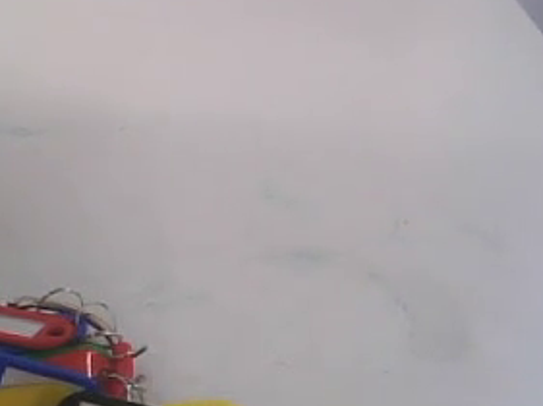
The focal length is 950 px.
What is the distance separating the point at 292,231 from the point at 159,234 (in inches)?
2.43

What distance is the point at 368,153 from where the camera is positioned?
50.5 centimetres

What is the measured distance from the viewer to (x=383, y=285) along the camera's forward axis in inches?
16.30

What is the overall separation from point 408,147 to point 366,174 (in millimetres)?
40

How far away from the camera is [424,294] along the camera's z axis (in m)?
0.41

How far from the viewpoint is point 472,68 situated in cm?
60.3

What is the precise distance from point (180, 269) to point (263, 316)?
4.4 centimetres

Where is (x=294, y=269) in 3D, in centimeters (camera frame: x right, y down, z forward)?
(1.0, 2.9, 41.6)

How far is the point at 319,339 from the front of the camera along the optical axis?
38.0cm

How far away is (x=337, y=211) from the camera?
458 millimetres

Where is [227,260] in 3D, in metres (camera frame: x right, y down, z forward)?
(-0.019, 0.025, 0.417)

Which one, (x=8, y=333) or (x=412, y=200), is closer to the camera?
(x=8, y=333)

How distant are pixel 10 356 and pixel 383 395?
0.452 feet

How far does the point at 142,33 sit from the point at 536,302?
0.31 meters

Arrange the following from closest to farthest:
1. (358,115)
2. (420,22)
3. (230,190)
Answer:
(230,190) → (358,115) → (420,22)

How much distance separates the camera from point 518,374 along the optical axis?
1.236 feet

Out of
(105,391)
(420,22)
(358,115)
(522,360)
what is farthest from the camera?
(420,22)

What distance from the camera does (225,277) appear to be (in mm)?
407

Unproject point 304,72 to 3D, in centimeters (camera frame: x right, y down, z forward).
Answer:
(1.9, -7.8, 57.7)

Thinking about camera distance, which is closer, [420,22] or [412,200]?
[412,200]

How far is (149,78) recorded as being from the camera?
1.816ft

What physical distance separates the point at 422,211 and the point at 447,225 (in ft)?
0.05

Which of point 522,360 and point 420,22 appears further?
point 420,22
